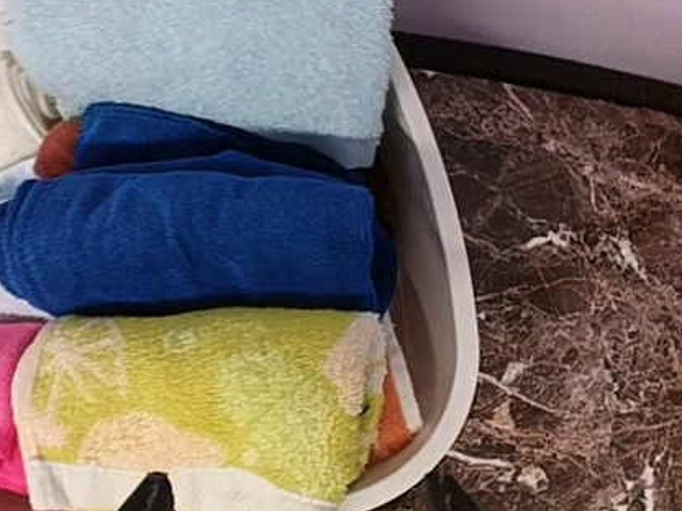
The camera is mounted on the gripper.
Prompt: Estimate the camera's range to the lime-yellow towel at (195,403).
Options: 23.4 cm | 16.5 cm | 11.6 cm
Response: 16.5 cm

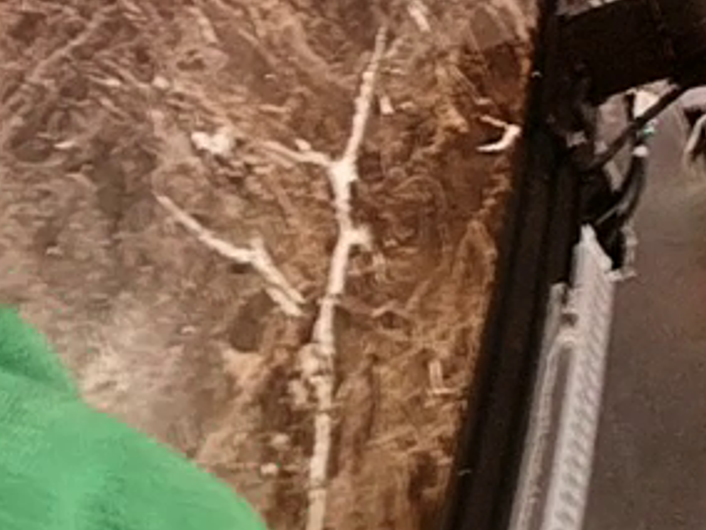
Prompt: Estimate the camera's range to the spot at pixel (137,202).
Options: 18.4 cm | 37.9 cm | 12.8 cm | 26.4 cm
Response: 26.4 cm

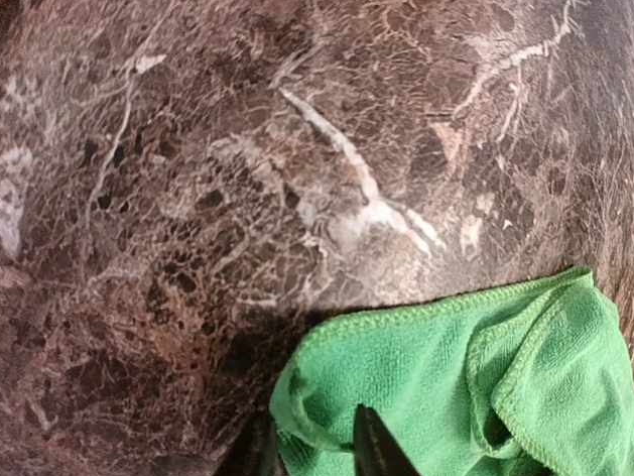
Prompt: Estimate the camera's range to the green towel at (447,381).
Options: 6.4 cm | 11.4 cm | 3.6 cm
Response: 11.4 cm

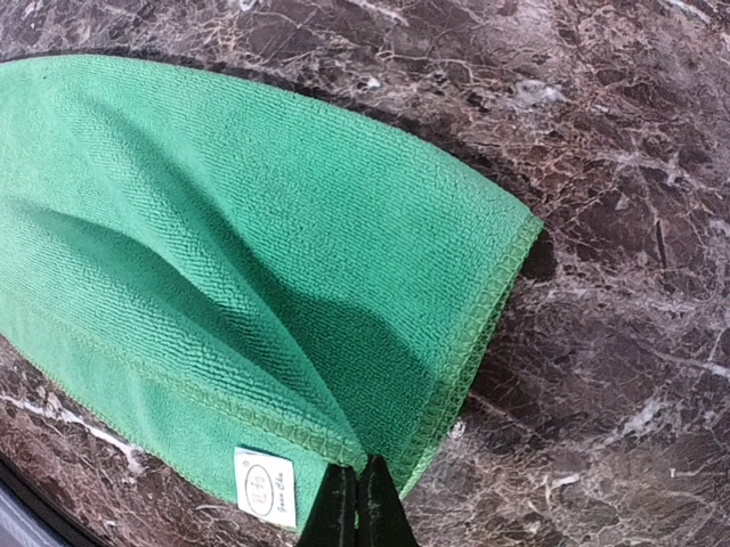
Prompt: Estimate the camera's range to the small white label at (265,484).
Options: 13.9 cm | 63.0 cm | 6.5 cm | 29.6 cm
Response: 13.9 cm

